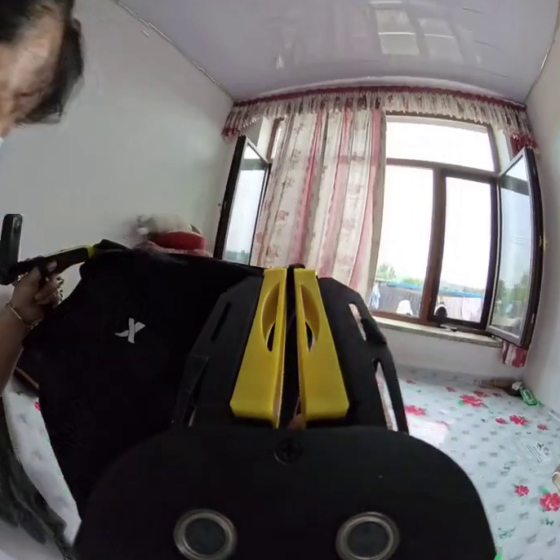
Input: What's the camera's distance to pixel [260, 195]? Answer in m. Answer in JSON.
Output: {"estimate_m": 2.99}
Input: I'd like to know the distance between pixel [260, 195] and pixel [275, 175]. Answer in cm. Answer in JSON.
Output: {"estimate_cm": 36}
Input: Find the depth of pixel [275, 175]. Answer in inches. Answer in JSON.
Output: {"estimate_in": 109}
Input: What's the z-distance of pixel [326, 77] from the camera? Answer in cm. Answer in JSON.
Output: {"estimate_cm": 199}
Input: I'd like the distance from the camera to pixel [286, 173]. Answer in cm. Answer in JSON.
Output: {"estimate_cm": 269}
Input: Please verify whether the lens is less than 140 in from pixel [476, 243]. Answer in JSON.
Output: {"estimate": true}
